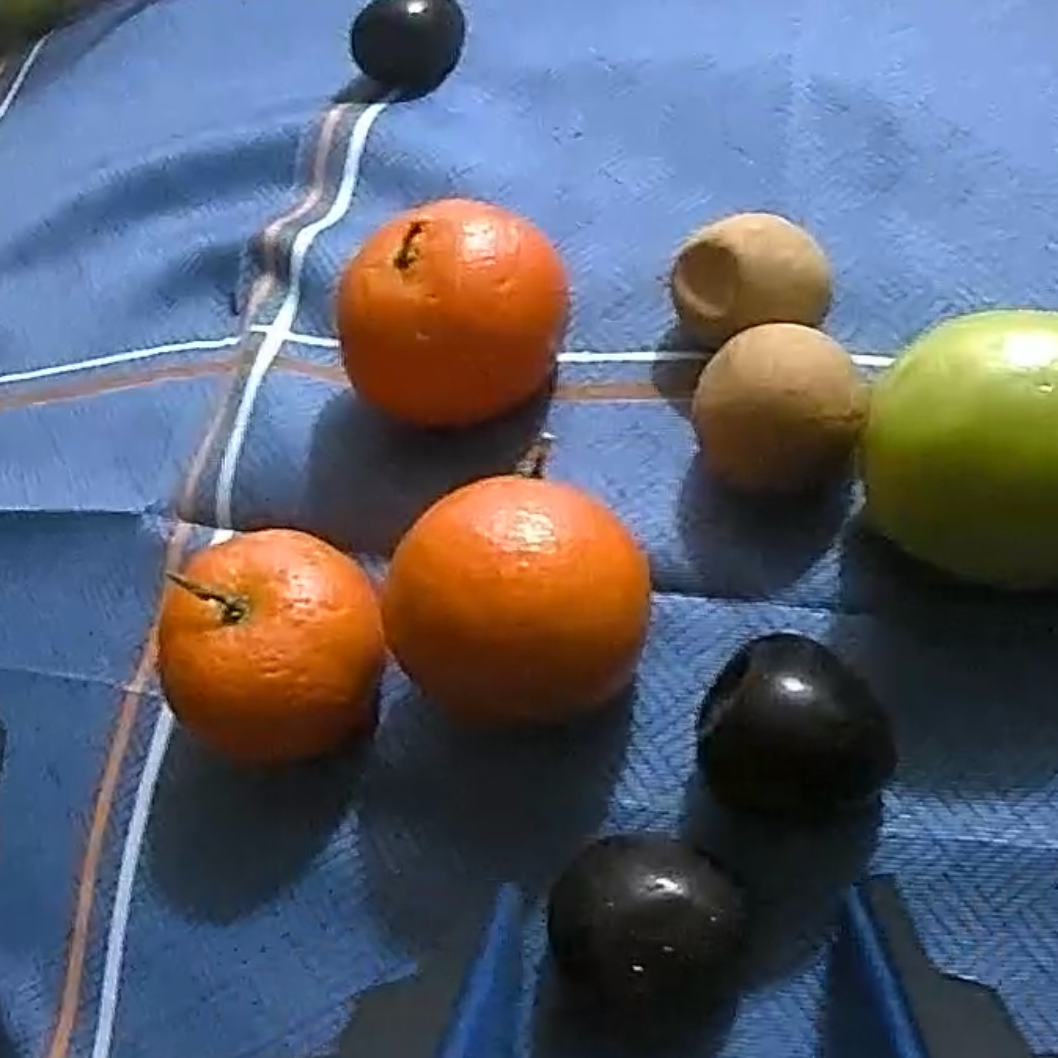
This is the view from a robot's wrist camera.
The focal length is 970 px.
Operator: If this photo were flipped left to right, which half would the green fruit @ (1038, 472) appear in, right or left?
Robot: Left.
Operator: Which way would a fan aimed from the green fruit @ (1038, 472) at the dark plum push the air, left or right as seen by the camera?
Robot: Left.
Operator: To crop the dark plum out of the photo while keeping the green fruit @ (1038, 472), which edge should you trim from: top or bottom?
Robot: Bottom.
